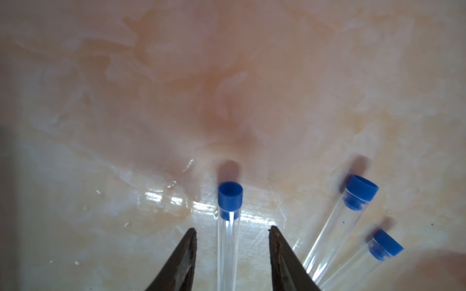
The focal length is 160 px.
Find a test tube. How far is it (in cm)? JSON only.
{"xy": [230, 189], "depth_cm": 9.9}
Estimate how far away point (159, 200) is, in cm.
10.6
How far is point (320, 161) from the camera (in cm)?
11.0
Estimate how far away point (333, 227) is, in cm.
13.2
